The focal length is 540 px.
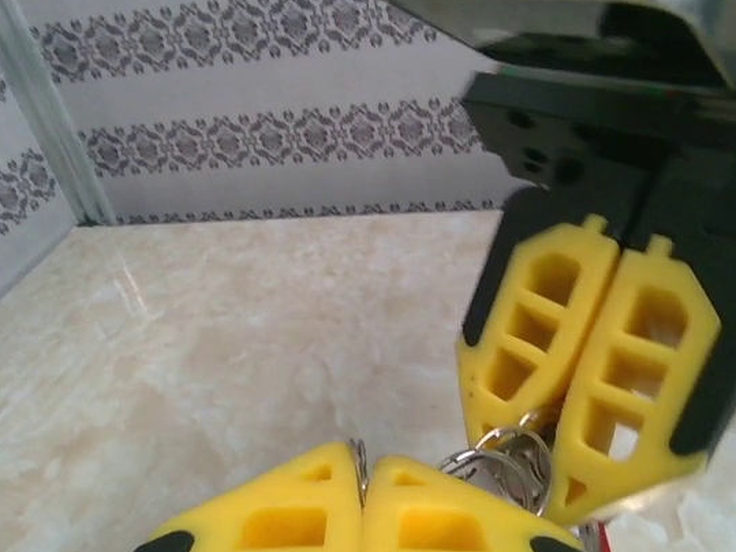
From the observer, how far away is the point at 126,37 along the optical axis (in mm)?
638

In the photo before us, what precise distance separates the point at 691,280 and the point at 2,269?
29.45 inches

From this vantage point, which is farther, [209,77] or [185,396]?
[209,77]

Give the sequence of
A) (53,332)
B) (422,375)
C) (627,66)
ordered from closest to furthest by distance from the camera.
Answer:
1. (627,66)
2. (422,375)
3. (53,332)

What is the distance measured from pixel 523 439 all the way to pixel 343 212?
634 millimetres

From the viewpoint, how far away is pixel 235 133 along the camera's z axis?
0.691m

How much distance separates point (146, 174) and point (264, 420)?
1.589 feet

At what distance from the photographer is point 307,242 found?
60.9 cm

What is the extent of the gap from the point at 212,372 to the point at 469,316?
37.0cm

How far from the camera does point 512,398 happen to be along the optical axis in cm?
11.9

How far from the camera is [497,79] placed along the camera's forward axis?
5.14 inches

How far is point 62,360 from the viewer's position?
49.4 cm

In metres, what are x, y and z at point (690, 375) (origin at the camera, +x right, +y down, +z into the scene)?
(0.059, 0.018, 0.098)

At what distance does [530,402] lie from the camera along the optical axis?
0.116 metres

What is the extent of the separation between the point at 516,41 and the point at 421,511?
0.081 m

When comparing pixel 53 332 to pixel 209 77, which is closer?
pixel 53 332

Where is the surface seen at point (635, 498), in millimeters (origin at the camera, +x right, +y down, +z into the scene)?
(52, 43, 104)

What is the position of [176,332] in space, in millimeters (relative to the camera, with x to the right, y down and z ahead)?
(-181, 54, 505)

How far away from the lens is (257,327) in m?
0.496

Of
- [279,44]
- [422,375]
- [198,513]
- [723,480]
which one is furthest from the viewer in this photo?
[279,44]

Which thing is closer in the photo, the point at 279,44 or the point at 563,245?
the point at 563,245

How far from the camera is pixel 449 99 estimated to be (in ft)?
2.046

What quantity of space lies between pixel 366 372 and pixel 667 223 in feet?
1.128
